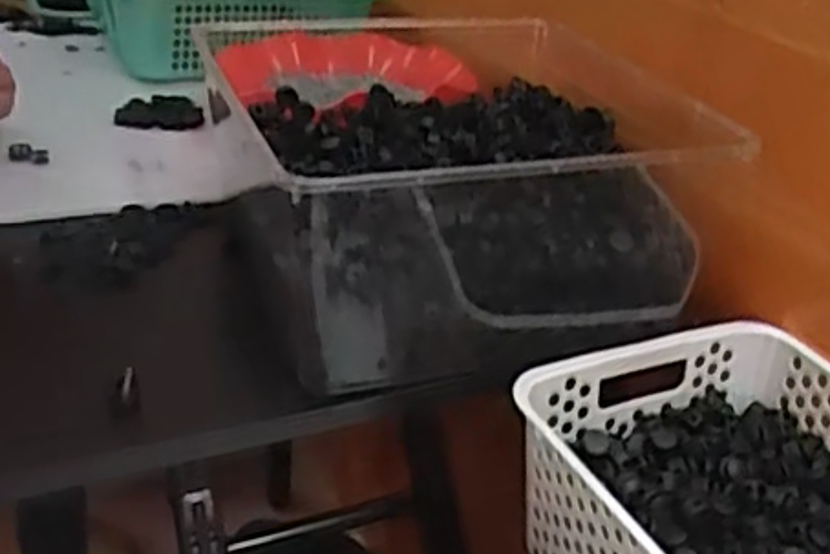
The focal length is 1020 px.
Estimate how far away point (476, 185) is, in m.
0.651
